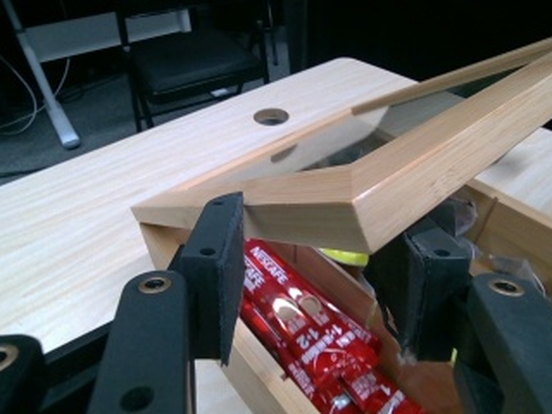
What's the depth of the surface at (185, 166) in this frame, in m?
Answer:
0.443
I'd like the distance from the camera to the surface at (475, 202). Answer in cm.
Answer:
29.1
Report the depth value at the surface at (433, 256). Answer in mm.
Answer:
72
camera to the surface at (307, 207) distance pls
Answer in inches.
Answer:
3.5
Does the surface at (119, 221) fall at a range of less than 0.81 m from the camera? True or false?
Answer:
True.
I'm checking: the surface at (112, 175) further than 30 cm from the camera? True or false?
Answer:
True.
